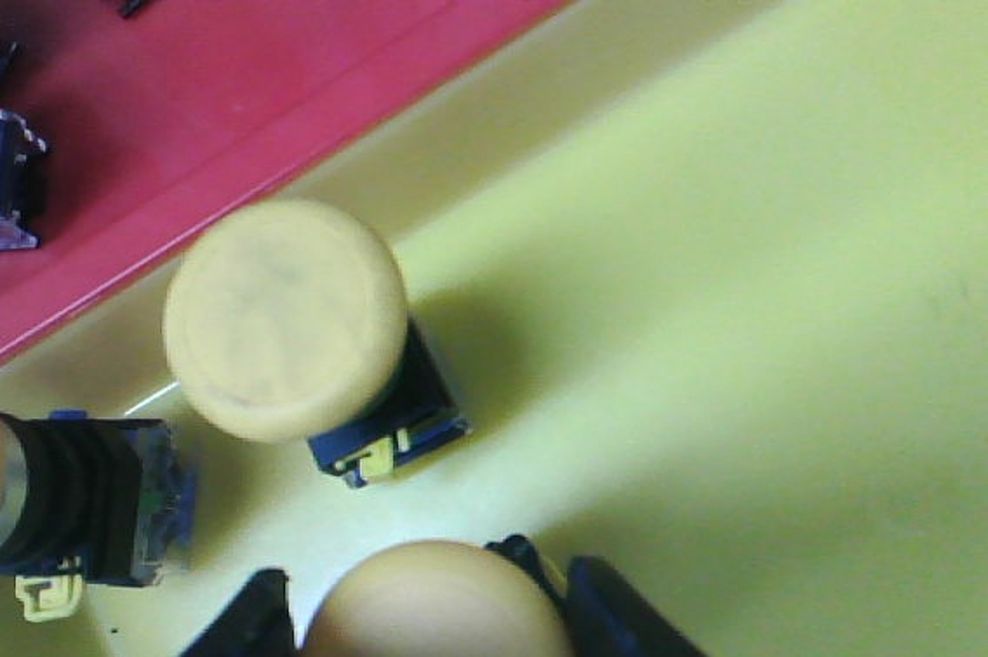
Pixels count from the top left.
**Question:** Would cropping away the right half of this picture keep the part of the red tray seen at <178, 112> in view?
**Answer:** yes

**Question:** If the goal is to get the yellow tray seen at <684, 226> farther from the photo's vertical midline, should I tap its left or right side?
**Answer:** left

